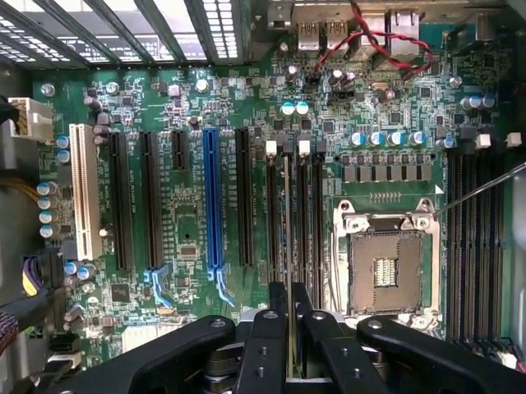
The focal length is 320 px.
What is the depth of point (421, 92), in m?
0.22
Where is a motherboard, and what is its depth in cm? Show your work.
Pixel: (198, 186)
Endpoints: (42, 210), (461, 180)
Size in pixels = √((461 − 42)² + (210 − 180)²) = 420 px
True size ≈ 27.9 cm
Depth = focal length × true size / size in pixels = 320 × 27.9 / 420 = 21.3 cm
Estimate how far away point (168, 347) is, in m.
0.09
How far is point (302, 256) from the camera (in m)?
0.22
